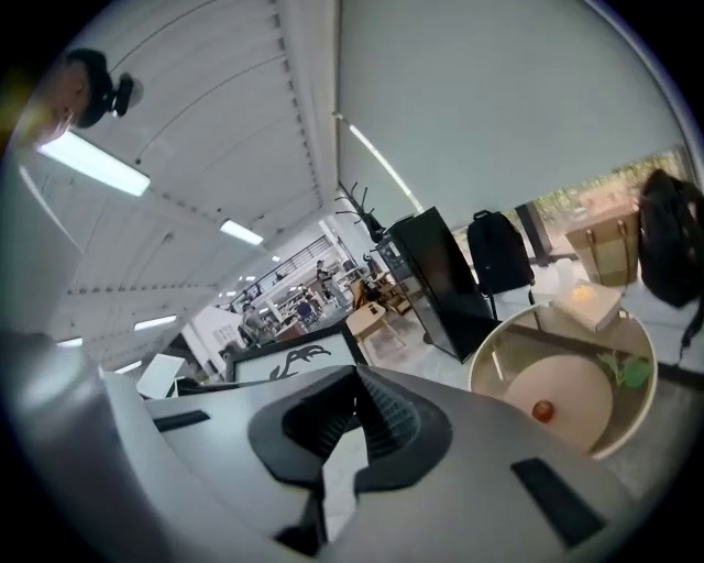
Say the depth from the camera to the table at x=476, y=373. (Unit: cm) 51.3cm
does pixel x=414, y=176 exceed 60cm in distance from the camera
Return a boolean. true
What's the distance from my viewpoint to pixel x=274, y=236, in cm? 410.2cm
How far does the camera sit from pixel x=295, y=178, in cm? 275.9cm
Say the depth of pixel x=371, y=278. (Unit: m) 3.393m
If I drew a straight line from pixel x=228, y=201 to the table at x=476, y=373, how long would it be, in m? 3.479m
